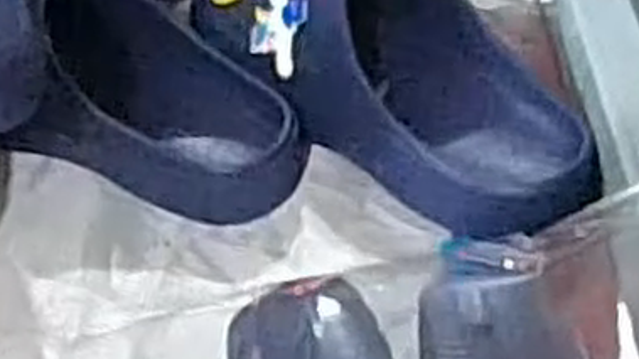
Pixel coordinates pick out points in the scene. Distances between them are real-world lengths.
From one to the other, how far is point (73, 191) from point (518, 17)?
0.32m

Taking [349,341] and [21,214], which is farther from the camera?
[21,214]

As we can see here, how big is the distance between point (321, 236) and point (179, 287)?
79mm

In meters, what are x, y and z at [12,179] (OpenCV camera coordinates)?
(-0.170, 0.000, 0.721)

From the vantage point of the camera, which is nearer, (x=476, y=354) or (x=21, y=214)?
(x=476, y=354)

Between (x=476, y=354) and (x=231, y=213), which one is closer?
(x=476, y=354)

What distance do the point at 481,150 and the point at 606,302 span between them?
0.11m

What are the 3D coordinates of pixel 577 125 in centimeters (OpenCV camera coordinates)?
(13.5, -2.8, 67.6)

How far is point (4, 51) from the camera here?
1.959 ft

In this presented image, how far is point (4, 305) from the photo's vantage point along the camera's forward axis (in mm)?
652

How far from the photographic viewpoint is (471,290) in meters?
0.48

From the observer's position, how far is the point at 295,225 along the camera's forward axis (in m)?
0.69

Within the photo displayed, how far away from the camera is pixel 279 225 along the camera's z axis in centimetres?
69.4

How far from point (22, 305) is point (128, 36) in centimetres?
17.7

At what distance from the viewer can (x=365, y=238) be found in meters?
0.68

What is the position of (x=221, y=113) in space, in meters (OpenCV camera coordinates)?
(-0.056, -0.037, 0.740)

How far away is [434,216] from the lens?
684 mm

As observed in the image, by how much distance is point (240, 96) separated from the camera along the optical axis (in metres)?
0.74

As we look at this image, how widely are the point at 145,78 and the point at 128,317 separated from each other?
16.0 cm

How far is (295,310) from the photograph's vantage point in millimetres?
468

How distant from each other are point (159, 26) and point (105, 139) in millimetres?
80
